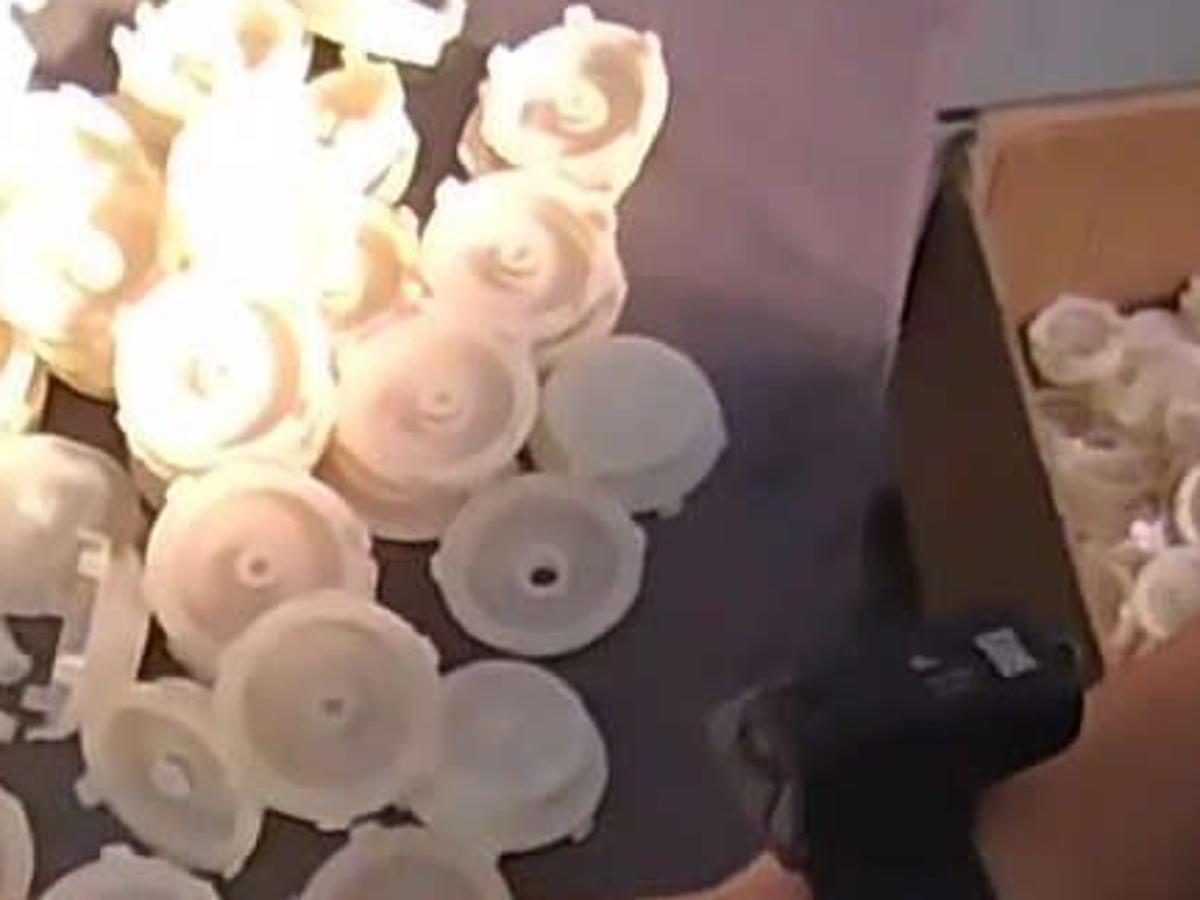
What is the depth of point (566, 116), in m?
0.529
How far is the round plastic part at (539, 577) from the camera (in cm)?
49.3
